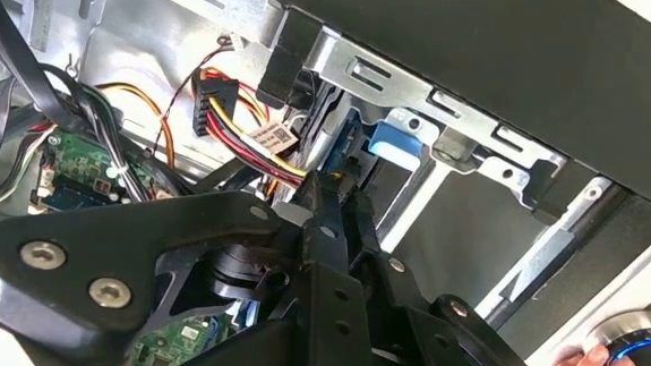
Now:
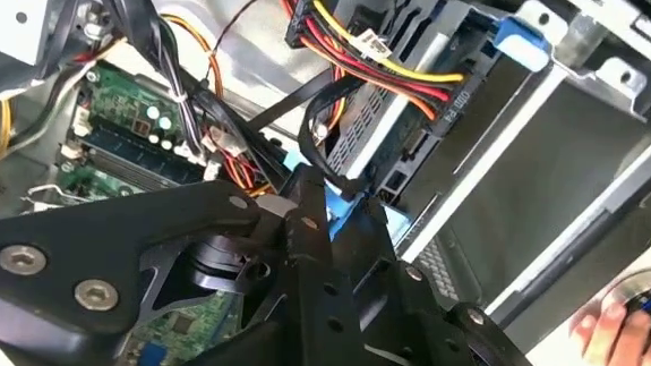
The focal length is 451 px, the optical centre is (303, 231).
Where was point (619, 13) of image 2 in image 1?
[478, 123]
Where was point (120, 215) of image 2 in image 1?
on the gripper
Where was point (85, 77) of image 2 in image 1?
[46, 142]
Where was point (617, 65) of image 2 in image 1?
[497, 163]
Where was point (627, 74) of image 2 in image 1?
[509, 171]
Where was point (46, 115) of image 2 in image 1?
[16, 174]
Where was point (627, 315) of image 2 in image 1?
[610, 359]
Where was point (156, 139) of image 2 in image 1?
[116, 197]
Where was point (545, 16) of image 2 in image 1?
[414, 121]
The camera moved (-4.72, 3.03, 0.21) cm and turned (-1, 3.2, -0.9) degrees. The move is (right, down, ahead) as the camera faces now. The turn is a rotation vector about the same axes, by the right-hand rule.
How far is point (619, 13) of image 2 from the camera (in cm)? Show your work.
In image 1: (478, 123)
Lens distortion: small
With the camera's turn undone = (478, 123) rotated by (1, -3.2, 0.9) degrees = (452, 119)
Disparity in x = 452 - 619 = -167 px
Pixels from centre = 452 - 303 = 149 px
Depth = (focal length · move right - pixels from centre · move ahead) / disparity = (451 · (-4.72) - 149 · 0.21) / (-167) = (-2128.72 - 31.29) / (-167) = -2160.01 / (-167) = 12.9 cm
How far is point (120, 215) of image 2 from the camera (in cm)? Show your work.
In image 1: it moves with the camera, so can't triangulate
Estimated depth ≈ 8.7 cm
